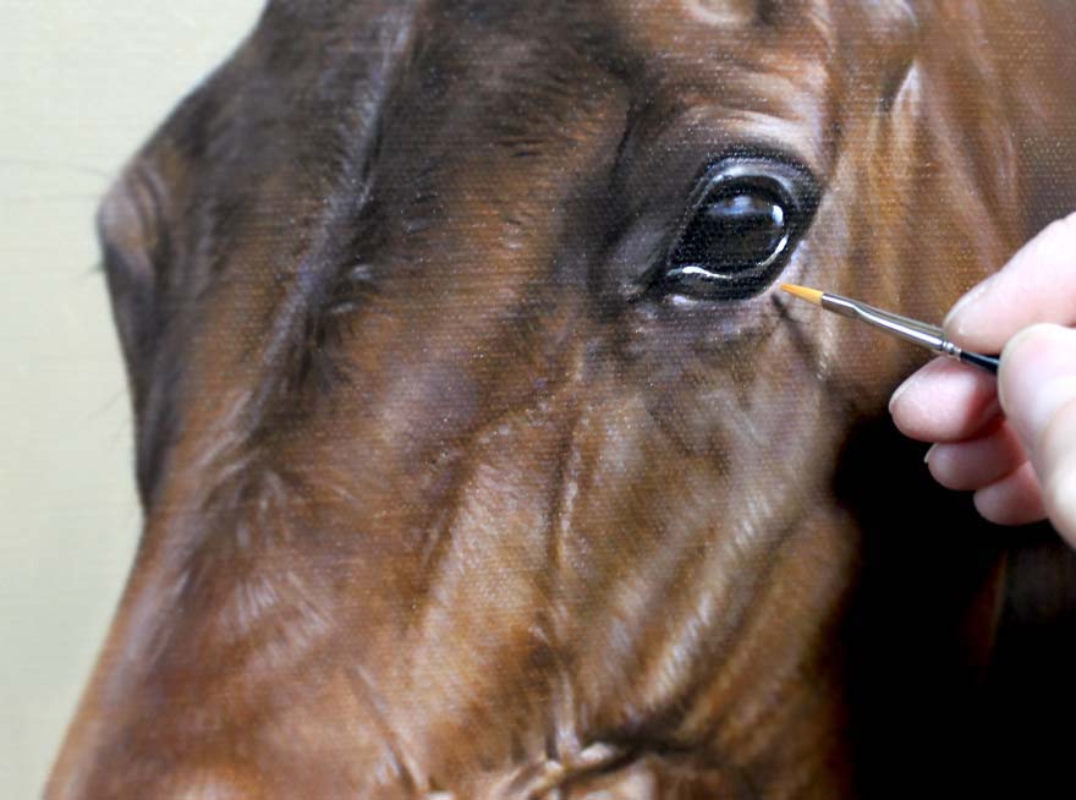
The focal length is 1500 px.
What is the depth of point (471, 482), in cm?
29.5
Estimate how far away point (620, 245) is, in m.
0.30
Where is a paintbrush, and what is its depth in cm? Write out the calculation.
Location: (894, 325)
Endpoints: (781, 284), (997, 365)
Span in pixels = √((997 - 781)² + (365 - 284)²) = 231 px
True span ≈ 4.5 cm
Distance from the camera = focal length · true span / span in pixels = 1500 · 4.5 / 231 = 29.2 cm
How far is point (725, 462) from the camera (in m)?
0.31
